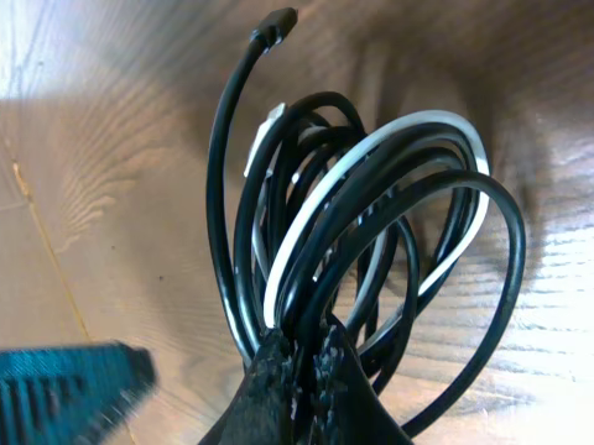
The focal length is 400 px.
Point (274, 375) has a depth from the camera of 74 mm.
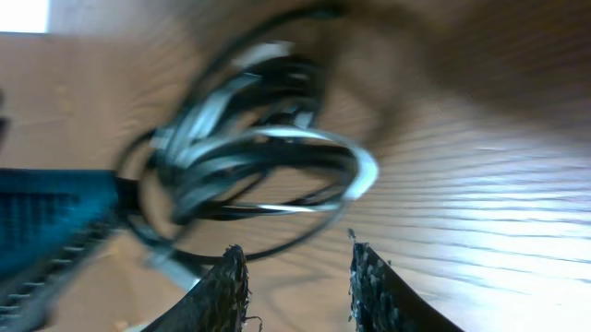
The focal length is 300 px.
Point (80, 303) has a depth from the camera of 764 mm.
